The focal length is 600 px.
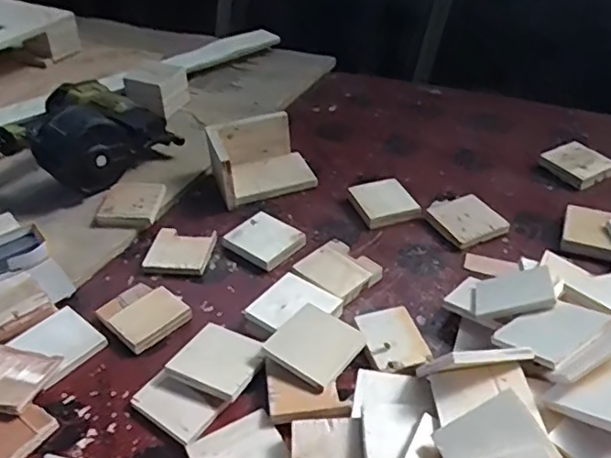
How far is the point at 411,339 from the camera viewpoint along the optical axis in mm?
702

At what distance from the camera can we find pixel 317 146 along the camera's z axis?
3.537 ft

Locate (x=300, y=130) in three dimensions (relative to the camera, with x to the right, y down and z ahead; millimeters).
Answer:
(-10, -181, 1104)

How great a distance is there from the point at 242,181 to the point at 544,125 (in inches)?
22.40

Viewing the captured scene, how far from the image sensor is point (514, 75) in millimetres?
2279

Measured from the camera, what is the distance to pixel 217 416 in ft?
2.095

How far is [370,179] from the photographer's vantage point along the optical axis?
98.5cm

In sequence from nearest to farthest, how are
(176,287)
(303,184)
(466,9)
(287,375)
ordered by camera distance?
(287,375) → (176,287) → (303,184) → (466,9)

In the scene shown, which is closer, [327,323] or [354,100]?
[327,323]

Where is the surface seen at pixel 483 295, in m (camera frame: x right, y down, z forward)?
(0.215, 0.080, 0.727)

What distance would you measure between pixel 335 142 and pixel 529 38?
1450 millimetres

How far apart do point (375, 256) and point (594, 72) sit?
175.0 cm

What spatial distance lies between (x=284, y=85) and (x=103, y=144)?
0.503 metres

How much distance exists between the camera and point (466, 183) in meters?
0.983

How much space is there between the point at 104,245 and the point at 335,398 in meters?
0.410

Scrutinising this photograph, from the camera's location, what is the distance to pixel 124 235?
0.876 metres

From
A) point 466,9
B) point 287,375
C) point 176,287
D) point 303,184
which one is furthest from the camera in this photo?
point 466,9

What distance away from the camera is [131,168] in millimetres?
984

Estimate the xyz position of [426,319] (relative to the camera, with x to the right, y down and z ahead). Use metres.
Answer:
(0.152, 0.113, 0.755)

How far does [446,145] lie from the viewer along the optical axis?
1100mm

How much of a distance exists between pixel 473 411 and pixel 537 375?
0.097 m

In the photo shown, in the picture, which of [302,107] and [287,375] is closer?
[287,375]

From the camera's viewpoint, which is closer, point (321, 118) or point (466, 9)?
point (321, 118)
